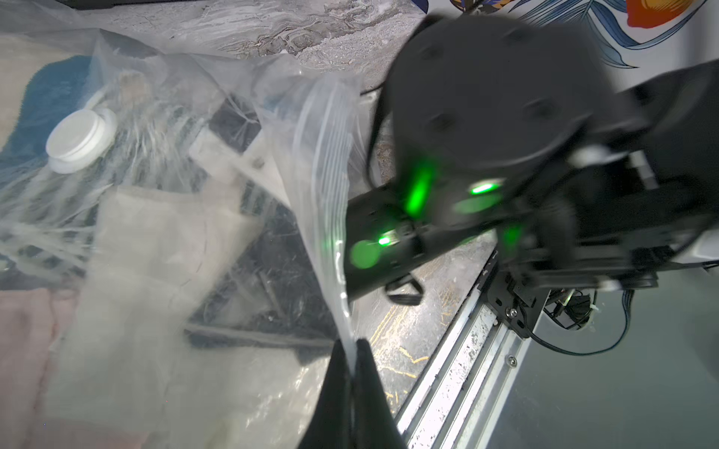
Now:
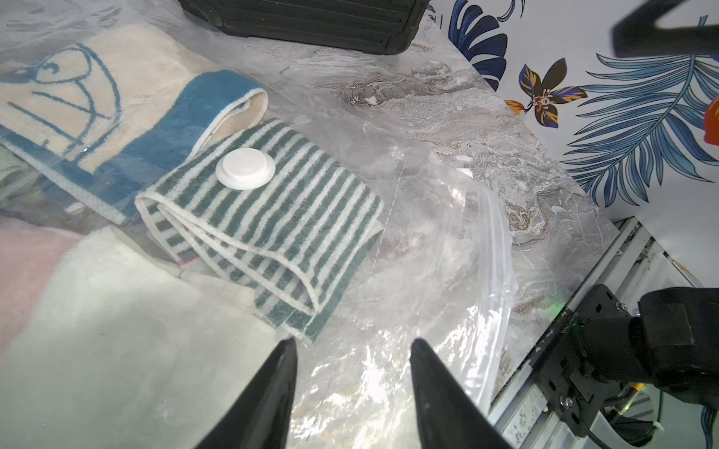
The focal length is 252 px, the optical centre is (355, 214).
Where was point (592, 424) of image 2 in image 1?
[536, 324]
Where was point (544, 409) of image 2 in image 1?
[494, 323]
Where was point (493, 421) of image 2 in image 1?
[448, 347]
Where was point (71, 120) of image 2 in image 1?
out of view
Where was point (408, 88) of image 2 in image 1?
[324, 31]
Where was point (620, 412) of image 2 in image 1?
[564, 303]
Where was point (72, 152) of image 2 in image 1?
out of view
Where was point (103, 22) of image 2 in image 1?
out of view
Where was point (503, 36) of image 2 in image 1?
out of view
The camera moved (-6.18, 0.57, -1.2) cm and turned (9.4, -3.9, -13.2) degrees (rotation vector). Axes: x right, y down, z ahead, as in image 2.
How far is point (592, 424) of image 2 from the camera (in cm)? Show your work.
Match in image 1: (536, 324)
Lens distortion: small, but non-square pixels can throw off triangulation
Estimated depth: about 28.6 cm
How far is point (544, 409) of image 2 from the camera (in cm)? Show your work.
Match in image 1: (494, 323)
Lens distortion: small, but non-square pixels can throw off triangulation
Estimated depth: about 28.3 cm
